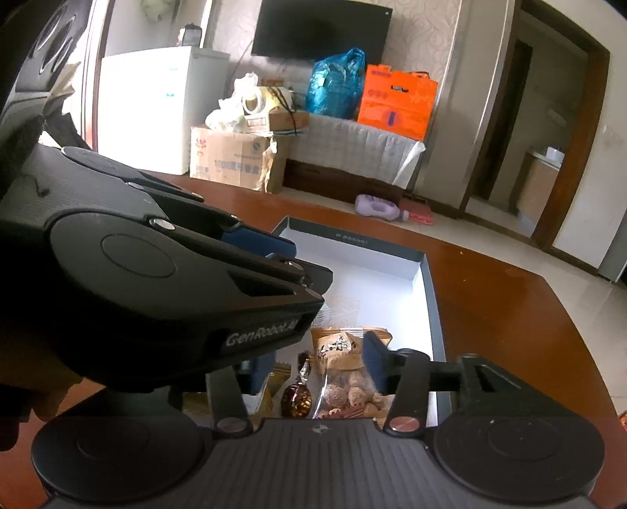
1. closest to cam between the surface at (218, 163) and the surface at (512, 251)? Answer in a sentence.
Of the surface at (512, 251) and the surface at (218, 163), the one nearer the lens is the surface at (218, 163).
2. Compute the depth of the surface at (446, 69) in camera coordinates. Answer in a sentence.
Measured from the camera, the surface at (446, 69) is 1.51m away.
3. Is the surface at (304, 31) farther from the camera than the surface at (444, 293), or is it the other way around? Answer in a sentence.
Of the surface at (304, 31) and the surface at (444, 293), the one with the larger depth is the surface at (304, 31).
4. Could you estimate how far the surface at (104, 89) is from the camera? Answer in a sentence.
Along the camera's viewing axis, the surface at (104, 89) is 1.29m out.
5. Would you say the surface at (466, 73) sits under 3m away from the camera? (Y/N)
Y.
